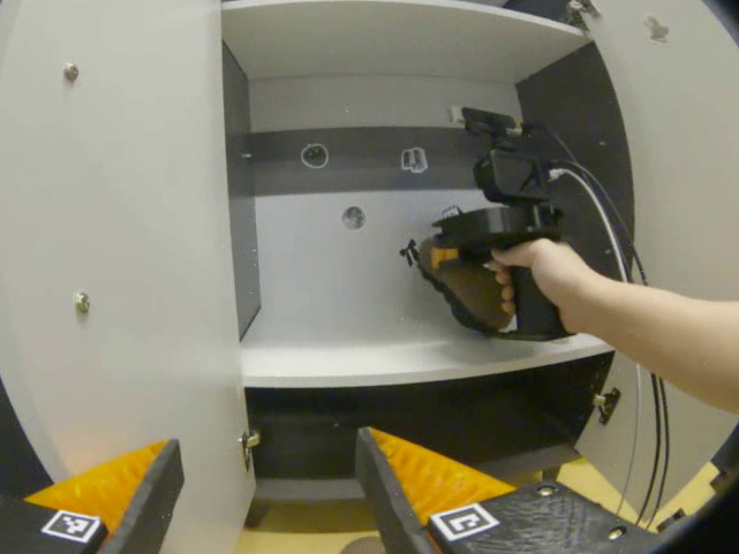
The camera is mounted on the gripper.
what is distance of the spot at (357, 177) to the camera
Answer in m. The spot at (357, 177) sits about 0.608 m away.
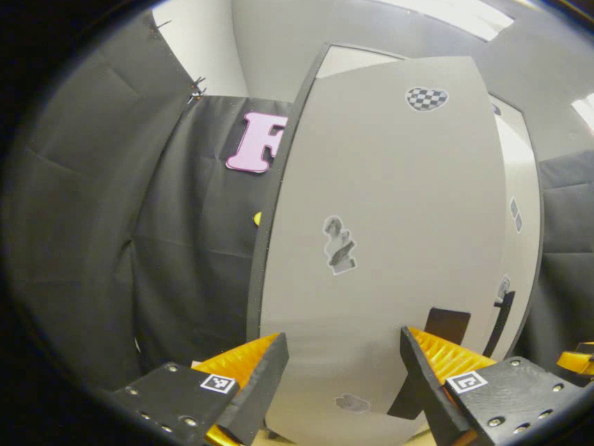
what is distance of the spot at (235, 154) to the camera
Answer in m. The spot at (235, 154) sits about 1.146 m away.
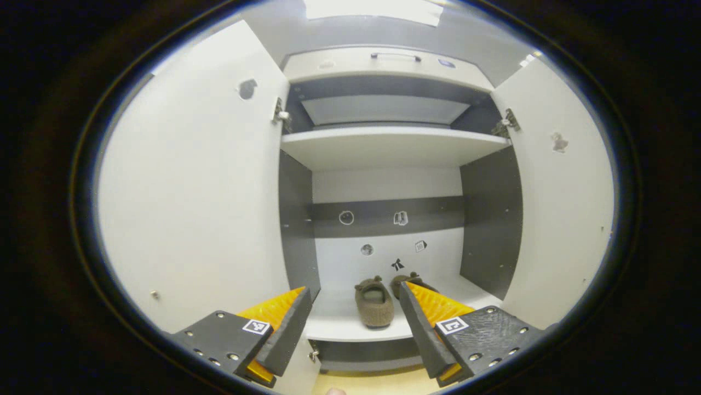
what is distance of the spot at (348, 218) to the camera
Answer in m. The spot at (348, 218) sits about 0.552 m away.
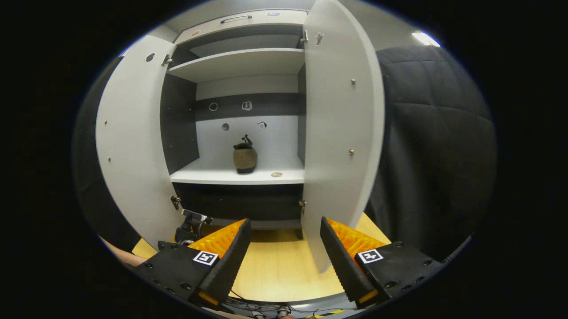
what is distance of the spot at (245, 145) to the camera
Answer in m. The spot at (245, 145) sits about 0.503 m away.
